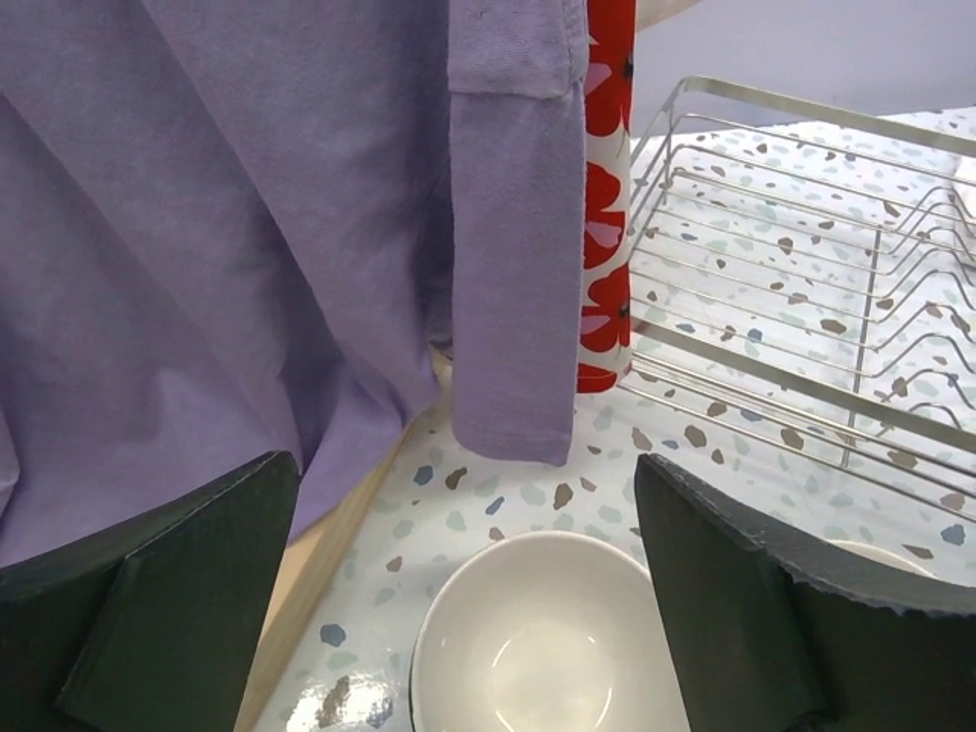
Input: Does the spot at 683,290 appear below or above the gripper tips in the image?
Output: above
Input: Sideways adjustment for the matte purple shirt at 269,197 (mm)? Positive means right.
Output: -72
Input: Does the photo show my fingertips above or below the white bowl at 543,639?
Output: above
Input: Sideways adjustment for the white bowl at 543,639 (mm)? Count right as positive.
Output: 31
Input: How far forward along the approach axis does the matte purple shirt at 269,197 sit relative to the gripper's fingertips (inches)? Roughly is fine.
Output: 4
